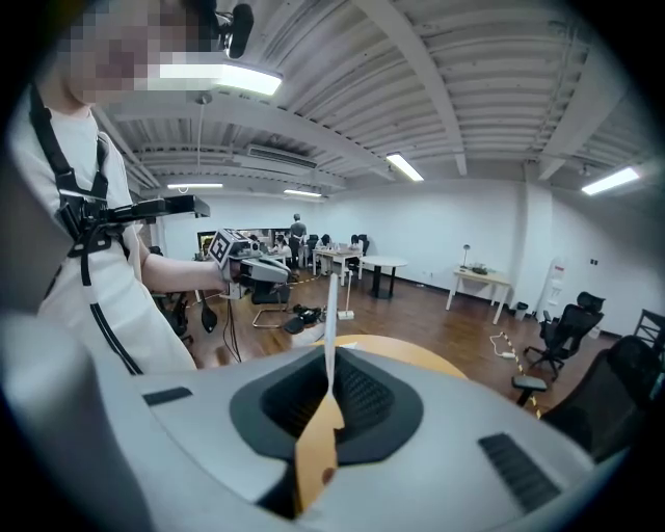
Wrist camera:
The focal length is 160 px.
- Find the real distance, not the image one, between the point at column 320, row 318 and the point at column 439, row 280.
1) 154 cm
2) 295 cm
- 2)
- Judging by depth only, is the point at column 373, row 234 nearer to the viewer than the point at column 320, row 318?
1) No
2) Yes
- 1)
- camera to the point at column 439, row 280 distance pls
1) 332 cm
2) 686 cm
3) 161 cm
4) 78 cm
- 1)
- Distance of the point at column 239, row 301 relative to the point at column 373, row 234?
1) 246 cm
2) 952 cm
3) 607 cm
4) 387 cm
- 4)
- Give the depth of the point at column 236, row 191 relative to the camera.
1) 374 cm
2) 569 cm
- 1)
